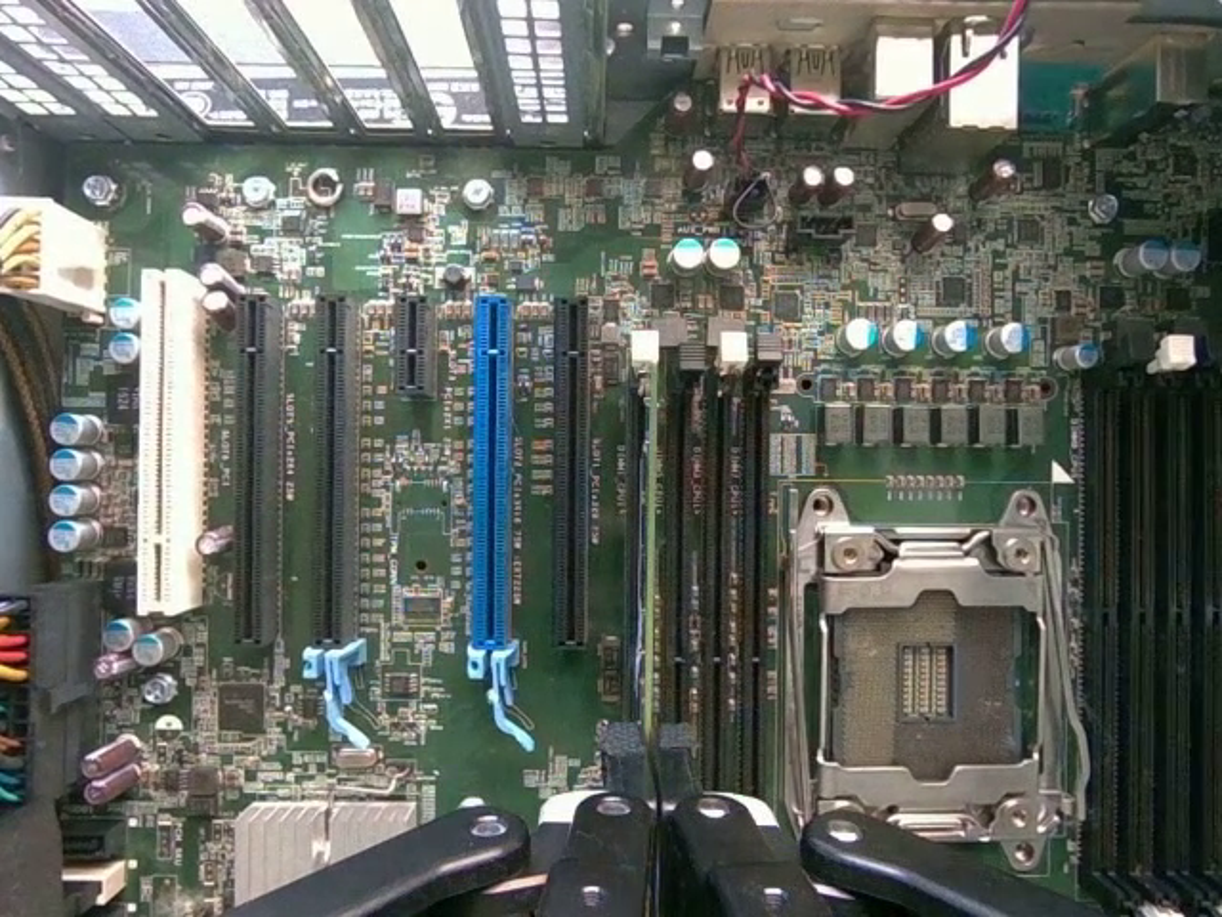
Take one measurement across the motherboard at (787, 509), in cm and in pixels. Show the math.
Real size ≈ 30.3 cm
Opposite edges: (61, 527), (1193, 500)
Apparent size = √((1193 - 61)² + (527 - 500)²) = 1132 px
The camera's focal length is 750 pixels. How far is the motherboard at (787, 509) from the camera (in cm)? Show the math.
Depth = focal length × real size / apparent size = 750 × 30.3 / 1132 = 20.1 cm
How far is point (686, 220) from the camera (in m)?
0.205
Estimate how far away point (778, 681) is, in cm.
20.2
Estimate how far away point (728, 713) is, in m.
0.201
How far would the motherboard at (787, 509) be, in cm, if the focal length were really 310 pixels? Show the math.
Depth = focal length × real size / apparent size = 310 × 30.3 / 1132 = 8.3 cm
